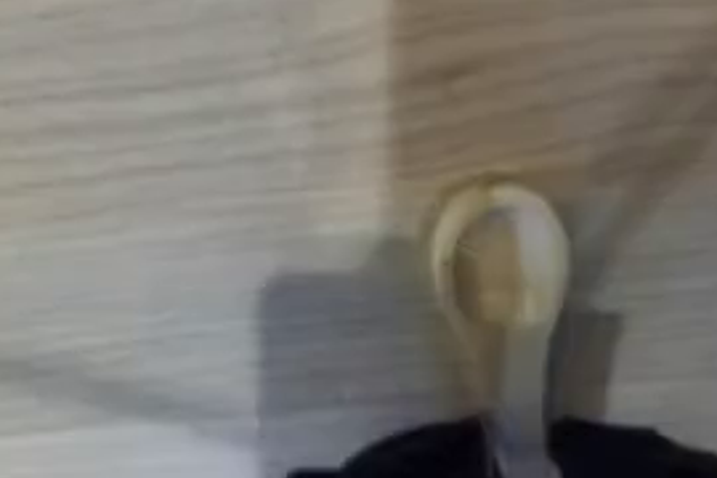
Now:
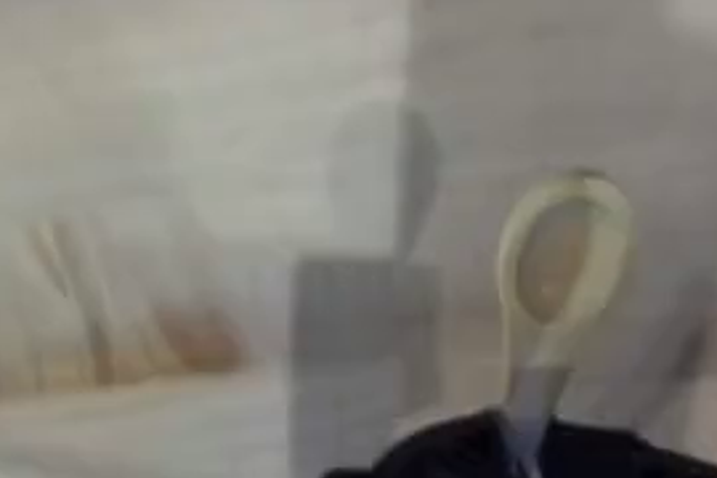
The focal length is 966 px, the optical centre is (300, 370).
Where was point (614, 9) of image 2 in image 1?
out of view
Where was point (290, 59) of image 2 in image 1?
out of view
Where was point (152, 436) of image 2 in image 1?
out of view
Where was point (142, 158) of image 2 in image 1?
out of view
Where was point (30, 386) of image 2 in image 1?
out of view
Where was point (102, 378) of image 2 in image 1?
out of view
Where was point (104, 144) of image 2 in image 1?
out of view
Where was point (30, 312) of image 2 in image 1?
out of view
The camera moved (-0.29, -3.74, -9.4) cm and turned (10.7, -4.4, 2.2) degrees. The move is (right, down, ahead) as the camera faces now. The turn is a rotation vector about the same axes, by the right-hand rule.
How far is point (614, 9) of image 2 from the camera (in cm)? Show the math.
In image 1: out of view, so can't triangulate
Depth ≈ 22.5 cm
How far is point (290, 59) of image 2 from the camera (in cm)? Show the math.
In image 1: out of view, so can't triangulate
Depth ≈ 22.8 cm
